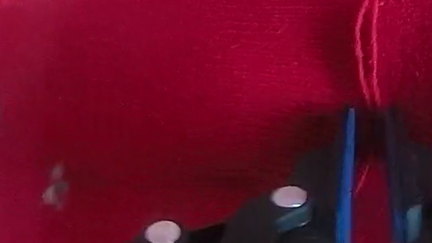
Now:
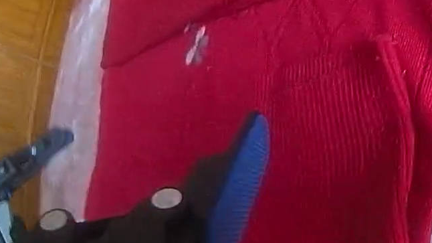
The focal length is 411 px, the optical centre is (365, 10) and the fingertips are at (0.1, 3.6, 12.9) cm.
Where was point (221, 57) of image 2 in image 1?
[80, 217]
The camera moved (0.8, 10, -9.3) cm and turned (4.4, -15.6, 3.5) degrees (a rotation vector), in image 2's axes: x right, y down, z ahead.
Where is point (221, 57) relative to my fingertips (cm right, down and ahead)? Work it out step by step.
In image 1: (80, 217)
Lens distortion: too large to triangulate
Estimated depth ~ 27.5 cm
Right of the camera ~ -10.1 cm
Down from the camera ~ 3.3 cm
Offset = (right, down, depth) - fingertips = (-10.1, 3.3, 27.5) - (0.1, 3.6, 12.9) = (-10.2, -0.3, 14.6) cm
Would the fingertips close on that exact spot? no
